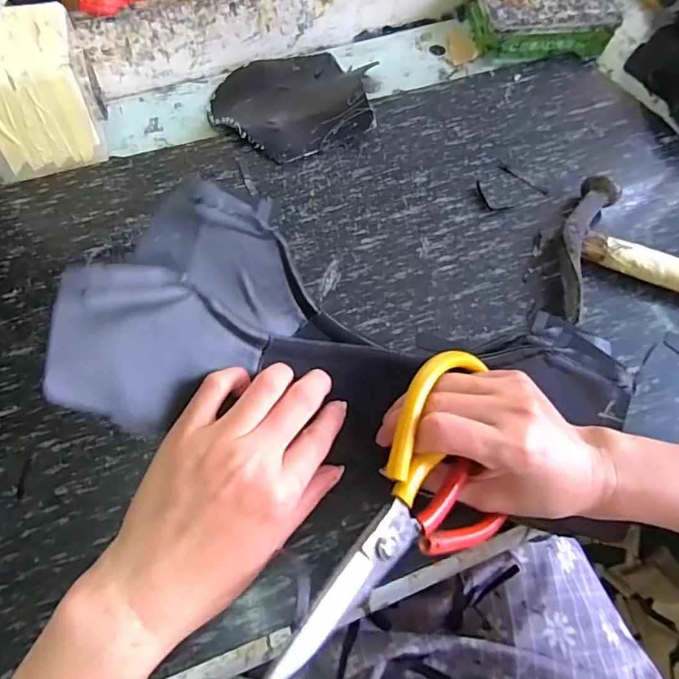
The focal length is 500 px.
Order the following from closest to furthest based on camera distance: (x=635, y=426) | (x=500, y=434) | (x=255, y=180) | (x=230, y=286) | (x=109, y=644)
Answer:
(x=109, y=644) < (x=500, y=434) < (x=230, y=286) < (x=635, y=426) < (x=255, y=180)

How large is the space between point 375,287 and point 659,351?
227mm

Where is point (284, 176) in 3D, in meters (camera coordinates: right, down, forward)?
(-0.052, -0.156, 0.448)

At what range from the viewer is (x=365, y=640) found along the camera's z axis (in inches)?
19.24

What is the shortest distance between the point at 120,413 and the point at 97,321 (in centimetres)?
4.9

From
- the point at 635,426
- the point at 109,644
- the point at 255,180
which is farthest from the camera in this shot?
the point at 255,180

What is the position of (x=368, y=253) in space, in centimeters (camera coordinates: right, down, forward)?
(2.4, -7.7, 42.2)

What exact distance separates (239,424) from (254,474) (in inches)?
0.94

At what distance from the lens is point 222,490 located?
240 mm

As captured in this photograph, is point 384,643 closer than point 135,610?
No

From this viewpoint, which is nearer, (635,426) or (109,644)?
(109,644)

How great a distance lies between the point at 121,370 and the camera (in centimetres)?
25.1

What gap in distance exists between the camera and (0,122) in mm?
387

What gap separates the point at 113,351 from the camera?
0.246m

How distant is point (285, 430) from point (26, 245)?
31.4 cm

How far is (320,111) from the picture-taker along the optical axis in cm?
46.9

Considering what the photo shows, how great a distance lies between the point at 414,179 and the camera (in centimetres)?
45.6

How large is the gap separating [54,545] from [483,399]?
28.6cm

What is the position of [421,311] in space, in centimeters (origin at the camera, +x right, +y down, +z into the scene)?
(6.6, -2.5, 40.5)

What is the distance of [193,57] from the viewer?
1.668 ft

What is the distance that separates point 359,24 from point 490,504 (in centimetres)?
54.4

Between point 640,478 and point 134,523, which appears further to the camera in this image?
point 640,478

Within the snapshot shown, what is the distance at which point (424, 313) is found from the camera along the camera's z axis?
40.5 centimetres
